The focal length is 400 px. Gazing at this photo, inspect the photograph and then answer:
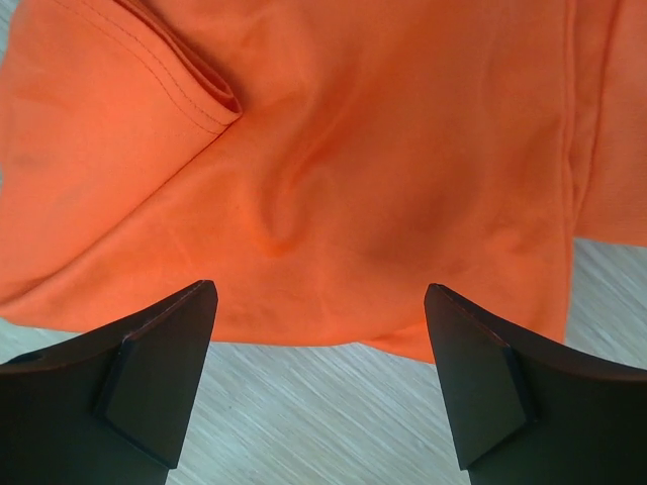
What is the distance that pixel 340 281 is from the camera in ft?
0.691

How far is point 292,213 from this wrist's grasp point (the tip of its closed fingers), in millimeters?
62

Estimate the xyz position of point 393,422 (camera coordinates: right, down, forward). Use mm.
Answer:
(45, 120, 260)

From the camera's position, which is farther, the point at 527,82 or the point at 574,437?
the point at 527,82

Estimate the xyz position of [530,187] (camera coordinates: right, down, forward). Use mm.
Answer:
(95, -25, 183)

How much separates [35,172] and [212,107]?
11.2 cm

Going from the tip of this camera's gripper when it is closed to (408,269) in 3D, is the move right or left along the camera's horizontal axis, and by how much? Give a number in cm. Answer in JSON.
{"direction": "right", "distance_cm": 4.6}

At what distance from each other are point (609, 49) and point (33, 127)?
0.276 meters

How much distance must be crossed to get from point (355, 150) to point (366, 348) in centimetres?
12.4

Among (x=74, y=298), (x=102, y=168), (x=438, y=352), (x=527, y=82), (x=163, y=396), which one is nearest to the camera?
(x=163, y=396)

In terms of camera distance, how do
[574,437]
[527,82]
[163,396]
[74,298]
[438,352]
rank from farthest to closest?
[74,298] > [527,82] > [438,352] > [163,396] > [574,437]

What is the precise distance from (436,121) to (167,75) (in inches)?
4.84

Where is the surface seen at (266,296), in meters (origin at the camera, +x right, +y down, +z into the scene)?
(-0.033, 0.031, 0.223)

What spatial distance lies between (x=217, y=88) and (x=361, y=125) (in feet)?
0.224

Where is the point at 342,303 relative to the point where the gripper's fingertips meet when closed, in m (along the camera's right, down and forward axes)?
(0.012, 0.015, 0.065)

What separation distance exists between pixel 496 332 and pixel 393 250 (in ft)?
0.356

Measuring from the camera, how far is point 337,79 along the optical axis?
17.5 centimetres

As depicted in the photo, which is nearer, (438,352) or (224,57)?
(438,352)

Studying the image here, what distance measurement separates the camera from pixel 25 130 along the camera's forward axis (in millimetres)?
204

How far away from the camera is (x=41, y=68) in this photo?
0.186m

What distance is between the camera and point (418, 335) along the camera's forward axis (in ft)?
0.713

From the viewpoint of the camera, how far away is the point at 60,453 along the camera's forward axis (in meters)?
0.067

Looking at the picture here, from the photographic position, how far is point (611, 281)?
20.8cm

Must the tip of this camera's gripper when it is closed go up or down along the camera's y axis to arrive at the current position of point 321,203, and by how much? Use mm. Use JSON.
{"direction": "up", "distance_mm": 37}

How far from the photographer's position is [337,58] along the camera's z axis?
0.172m

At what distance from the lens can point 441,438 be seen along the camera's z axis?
25.8 centimetres

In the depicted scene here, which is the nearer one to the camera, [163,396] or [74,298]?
[163,396]
